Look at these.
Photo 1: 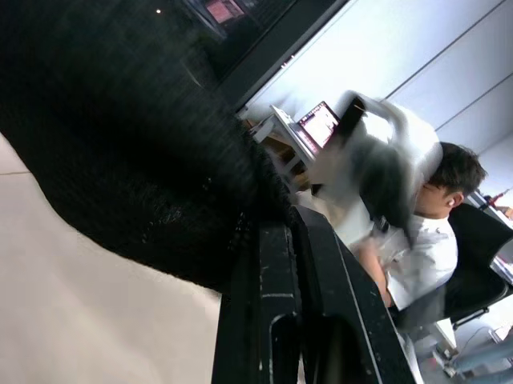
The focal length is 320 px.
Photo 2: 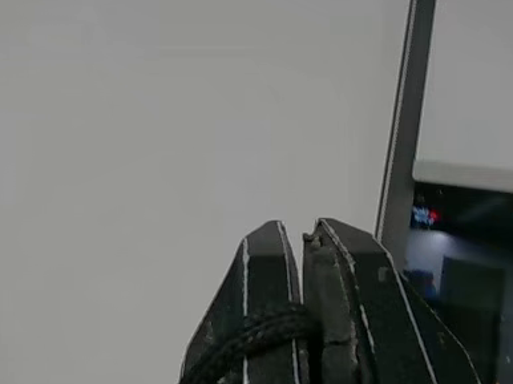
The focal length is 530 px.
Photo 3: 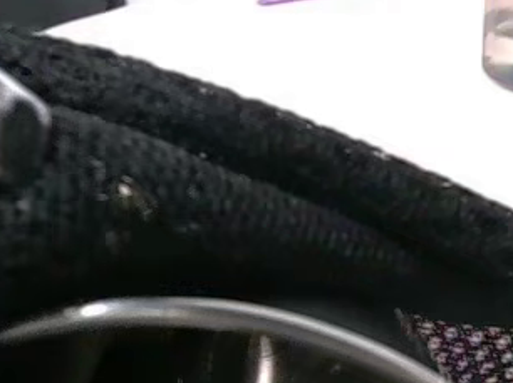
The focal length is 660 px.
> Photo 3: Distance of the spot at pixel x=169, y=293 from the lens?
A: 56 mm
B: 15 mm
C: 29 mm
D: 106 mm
A
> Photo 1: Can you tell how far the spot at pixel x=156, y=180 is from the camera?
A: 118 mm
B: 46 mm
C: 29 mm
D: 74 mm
D
